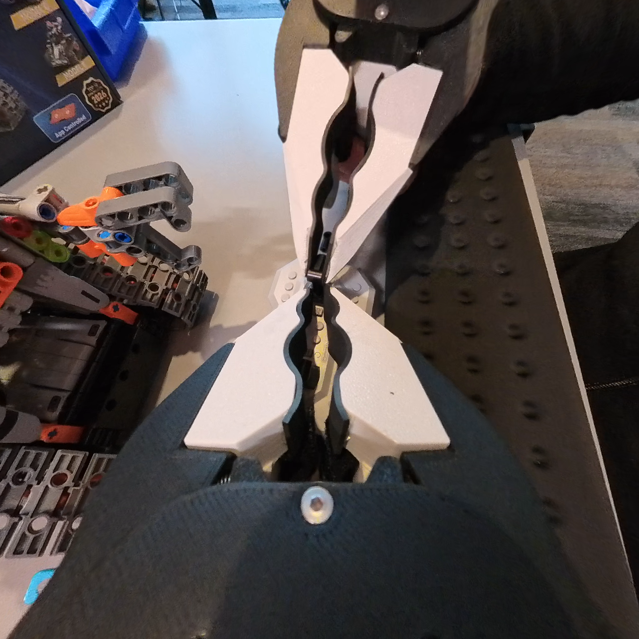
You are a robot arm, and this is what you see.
Question: In this picture, how far from the camera is the spot at pixel (546, 325) in mm?
Answer: 154

Question: checking depth order, the spot at pixel (18, 87) or the spot at pixel (255, 65) nearer the camera?
Answer: spot at pixel (18, 87)

Question: Estimate, in the real 3D scene, the distance from the spot at pixel (546, 325) to the spot at pixel (255, 65). Answer in mm.
Answer: 444

